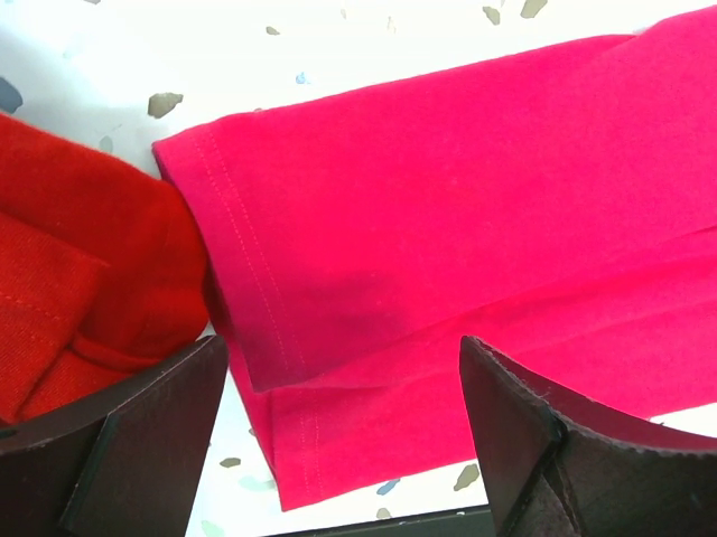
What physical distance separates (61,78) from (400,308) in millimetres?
163

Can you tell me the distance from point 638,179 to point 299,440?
0.674 feet

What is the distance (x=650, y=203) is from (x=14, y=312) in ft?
0.811

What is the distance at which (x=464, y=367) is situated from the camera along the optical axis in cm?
14.1

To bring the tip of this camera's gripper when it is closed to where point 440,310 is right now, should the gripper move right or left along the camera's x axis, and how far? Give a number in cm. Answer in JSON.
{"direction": "right", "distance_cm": 4.2}

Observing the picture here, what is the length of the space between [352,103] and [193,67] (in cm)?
6.5

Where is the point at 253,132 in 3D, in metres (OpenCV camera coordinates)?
(-0.044, -0.055, 0.173)

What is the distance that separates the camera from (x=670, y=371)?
0.788 feet

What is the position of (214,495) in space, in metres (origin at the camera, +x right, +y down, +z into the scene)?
(-0.080, 0.118, 0.229)

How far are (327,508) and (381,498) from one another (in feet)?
0.100

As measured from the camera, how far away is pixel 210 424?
13.0cm

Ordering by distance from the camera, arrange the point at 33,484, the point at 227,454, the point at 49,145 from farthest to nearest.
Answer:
the point at 227,454 → the point at 49,145 → the point at 33,484

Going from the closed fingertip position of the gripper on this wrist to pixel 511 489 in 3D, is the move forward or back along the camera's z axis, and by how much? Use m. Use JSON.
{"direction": "back", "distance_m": 0.050}

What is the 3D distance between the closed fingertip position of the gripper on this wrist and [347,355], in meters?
0.040

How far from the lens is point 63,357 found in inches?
4.19

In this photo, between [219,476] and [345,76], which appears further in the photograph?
[219,476]

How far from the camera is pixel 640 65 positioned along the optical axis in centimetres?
18.9

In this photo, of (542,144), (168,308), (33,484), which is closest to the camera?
(33,484)

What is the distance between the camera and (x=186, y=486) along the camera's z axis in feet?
0.368

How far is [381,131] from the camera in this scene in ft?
0.598

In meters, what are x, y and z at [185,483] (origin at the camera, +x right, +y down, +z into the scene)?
(-0.047, 0.055, 0.112)

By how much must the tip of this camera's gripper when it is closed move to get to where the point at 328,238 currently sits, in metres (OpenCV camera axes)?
(-0.007, -0.038, 0.032)

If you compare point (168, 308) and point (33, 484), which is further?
point (168, 308)

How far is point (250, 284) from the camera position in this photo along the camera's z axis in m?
0.167

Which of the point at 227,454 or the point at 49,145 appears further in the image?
the point at 227,454

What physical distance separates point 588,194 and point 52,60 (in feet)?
0.754

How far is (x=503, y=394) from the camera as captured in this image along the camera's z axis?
0.103 meters
